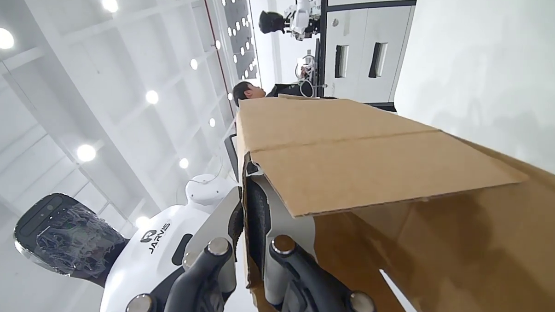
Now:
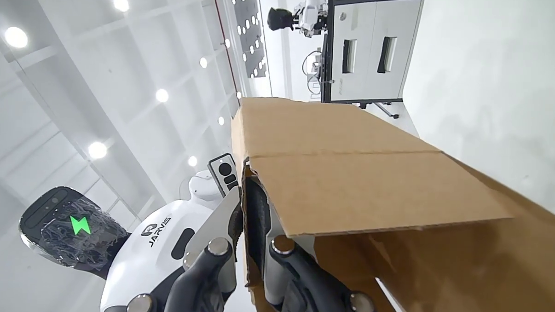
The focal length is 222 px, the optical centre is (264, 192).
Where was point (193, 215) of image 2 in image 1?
[192, 220]
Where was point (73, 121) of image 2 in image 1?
[61, 123]
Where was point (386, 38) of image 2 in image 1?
[377, 44]
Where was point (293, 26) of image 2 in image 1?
[284, 30]
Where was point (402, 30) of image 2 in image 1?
[392, 36]
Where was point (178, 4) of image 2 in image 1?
[168, 5]
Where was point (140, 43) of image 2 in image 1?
[129, 44]
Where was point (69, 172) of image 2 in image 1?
[57, 175]
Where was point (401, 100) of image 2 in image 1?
[392, 104]
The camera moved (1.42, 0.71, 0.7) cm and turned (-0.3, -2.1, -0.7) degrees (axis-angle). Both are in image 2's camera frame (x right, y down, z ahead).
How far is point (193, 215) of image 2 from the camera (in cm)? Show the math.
In image 1: (192, 220)
Lens distortion: small
Without the rotation = (192, 220) rotated by (0.3, 2.1, 0.7) degrees = (201, 218)
Parallax in x = 201 - 193 = 8 px, too small to triangulate
Depth: about 47.2 cm
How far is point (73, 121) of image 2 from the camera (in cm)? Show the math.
In image 1: (61, 123)
Lens distortion: too large to triangulate
Depth: about 297.7 cm
